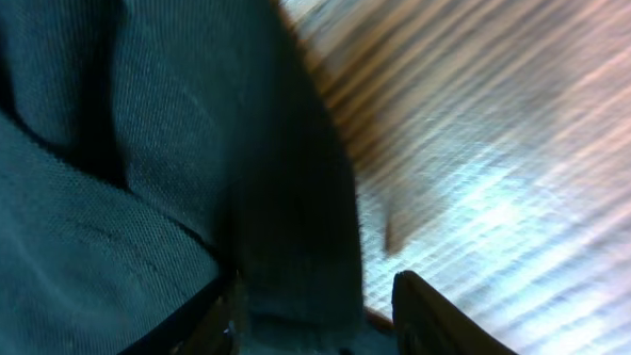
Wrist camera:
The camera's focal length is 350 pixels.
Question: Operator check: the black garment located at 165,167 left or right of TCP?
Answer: left

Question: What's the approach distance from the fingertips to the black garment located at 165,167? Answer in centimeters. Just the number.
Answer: 1.3

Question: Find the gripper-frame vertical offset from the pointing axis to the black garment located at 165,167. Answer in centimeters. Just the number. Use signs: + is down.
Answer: -3.0

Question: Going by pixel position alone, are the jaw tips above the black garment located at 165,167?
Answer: no

